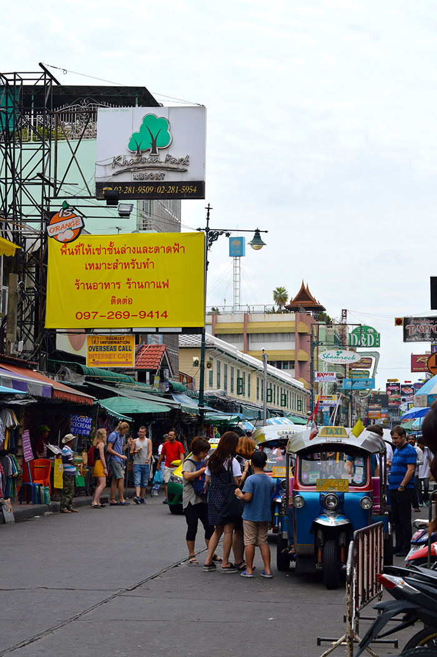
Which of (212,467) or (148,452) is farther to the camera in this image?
(148,452)

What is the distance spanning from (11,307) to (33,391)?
738 cm

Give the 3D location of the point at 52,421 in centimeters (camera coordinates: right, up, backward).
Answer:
(-449, -252, -2344)

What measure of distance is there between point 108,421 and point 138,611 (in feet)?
60.7

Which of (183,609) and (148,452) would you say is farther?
(148,452)

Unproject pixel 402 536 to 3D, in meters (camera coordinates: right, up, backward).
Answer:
(2.74, -3.09, -12.82)

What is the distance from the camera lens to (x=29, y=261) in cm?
2598

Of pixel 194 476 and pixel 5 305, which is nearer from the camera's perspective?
pixel 194 476

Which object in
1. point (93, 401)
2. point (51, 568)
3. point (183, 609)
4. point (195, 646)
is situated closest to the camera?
point (195, 646)

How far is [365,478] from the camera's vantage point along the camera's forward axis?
11.0 metres

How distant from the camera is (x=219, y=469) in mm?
11547

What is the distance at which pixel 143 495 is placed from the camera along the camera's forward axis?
23188 millimetres

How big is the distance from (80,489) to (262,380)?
54.6 meters

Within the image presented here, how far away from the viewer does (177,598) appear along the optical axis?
30.7 ft

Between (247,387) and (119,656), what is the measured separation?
65623 mm

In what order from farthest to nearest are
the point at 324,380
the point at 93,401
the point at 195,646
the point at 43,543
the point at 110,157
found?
1. the point at 324,380
2. the point at 110,157
3. the point at 93,401
4. the point at 43,543
5. the point at 195,646

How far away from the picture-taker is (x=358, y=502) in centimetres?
1065

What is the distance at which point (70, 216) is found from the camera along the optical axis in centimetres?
2483

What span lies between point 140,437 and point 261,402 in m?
54.0

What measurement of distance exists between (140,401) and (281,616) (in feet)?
57.1

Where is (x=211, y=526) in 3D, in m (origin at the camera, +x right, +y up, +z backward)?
(-0.10, -2.71, -11.80)

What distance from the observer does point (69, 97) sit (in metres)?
39.2

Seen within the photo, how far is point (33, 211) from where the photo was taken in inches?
1580
